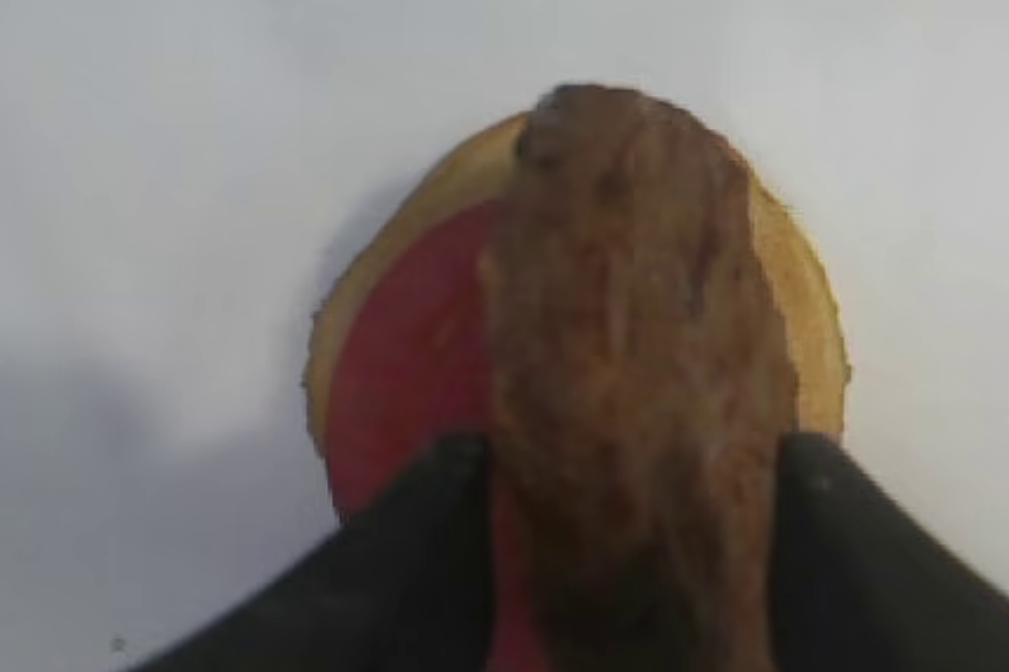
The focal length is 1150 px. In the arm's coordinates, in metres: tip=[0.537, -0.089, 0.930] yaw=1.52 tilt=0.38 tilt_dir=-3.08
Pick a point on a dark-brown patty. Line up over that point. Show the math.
Dark-brown patty: at (640, 439)
Where the gripper would land: (636, 518)
Offset right in the image ≈ 0.000 m
Offset up in the image ≈ 0.010 m
Image right, in the arm's axes = (cos(yaw), sin(yaw)) = (cos(1.52), sin(1.52)) = (0.051, 0.999)
Image up, in the arm's axes = (-sin(yaw), cos(yaw)) = (-0.999, 0.051)
Move = offset right × image right + offset up × image up = 0.000 × (0.051, 0.999) + 0.010 × (-0.999, 0.051) = (-0.010, 0.001) m
Target = tip + move = (0.537, -0.089) + (-0.010, 0.001) = (0.527, -0.088) m
Distance to move = √((-0.010)² + 0.001²) = 0.010 m
Lined up before moving (within 0.02 m)? 0.010 < 0.02, so yes
